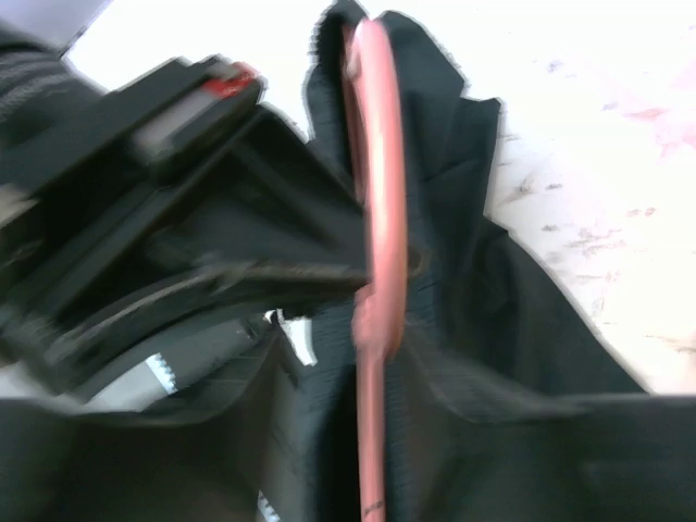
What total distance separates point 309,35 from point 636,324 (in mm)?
502

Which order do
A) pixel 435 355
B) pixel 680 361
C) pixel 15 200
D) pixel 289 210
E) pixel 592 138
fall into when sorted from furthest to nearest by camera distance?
pixel 592 138
pixel 680 361
pixel 289 210
pixel 435 355
pixel 15 200

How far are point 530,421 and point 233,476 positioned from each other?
2.42 inches

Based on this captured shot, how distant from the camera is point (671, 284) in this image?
0.42m

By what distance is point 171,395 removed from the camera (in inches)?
3.16

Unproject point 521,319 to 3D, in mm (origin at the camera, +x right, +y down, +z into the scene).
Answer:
(173, 56, 418)

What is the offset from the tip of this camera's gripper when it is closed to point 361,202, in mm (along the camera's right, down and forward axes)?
(8, -42, 7)

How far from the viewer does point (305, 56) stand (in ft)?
1.76

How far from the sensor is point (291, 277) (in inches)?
5.07

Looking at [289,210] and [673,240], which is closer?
[289,210]

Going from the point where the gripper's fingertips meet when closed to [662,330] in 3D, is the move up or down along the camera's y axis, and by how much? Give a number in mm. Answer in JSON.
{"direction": "down", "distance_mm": 46}

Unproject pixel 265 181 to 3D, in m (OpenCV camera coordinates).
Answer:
(-0.025, -0.026, 0.134)

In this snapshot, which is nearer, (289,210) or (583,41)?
(289,210)

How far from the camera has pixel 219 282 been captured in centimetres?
11.3

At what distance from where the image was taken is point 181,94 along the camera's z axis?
11.4 cm

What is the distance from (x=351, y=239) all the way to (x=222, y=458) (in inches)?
3.39

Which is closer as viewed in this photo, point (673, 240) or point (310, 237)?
point (310, 237)

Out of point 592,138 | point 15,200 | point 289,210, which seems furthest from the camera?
point 592,138

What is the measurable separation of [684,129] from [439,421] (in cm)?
50.0

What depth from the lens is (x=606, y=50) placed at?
1.487 feet

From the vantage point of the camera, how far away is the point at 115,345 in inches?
4.03

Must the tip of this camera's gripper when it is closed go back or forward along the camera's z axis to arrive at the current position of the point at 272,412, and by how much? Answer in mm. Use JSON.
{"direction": "back", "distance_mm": 24}

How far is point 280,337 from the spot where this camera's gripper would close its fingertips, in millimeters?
22

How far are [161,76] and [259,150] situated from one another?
0.03 m

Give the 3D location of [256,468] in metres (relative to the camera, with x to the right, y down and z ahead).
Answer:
(-0.022, 0.051, 0.104)

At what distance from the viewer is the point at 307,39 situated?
538 millimetres

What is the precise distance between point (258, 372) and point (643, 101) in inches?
20.10
